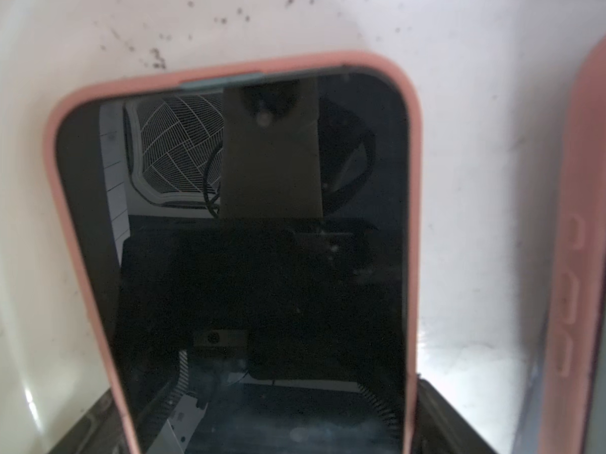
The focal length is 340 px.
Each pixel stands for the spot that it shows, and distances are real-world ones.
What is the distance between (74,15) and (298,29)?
0.045 metres

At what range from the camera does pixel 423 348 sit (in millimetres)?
104

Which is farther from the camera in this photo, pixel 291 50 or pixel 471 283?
pixel 471 283

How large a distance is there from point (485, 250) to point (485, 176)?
1.8 cm

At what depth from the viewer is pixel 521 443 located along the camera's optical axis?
12.1 cm

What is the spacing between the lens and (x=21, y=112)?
63mm

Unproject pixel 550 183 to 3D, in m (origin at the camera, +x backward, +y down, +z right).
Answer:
(-0.087, -0.010, 0.056)

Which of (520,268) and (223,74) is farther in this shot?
(520,268)

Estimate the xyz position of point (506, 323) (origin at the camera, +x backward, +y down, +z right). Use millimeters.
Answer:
(-102, 24, 53)

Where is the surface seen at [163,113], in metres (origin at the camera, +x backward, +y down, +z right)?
(-0.067, -0.022, -0.030)

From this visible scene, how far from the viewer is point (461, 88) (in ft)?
0.248

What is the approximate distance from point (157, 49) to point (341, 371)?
0.273 feet

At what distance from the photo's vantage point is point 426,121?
0.078 meters

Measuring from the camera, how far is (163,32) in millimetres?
63

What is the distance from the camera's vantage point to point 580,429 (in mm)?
94

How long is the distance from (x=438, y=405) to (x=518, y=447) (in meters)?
0.057

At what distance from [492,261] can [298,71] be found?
65 millimetres

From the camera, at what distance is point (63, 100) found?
62 mm

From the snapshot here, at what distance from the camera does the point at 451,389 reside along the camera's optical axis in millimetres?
110

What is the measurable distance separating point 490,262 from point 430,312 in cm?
1.9
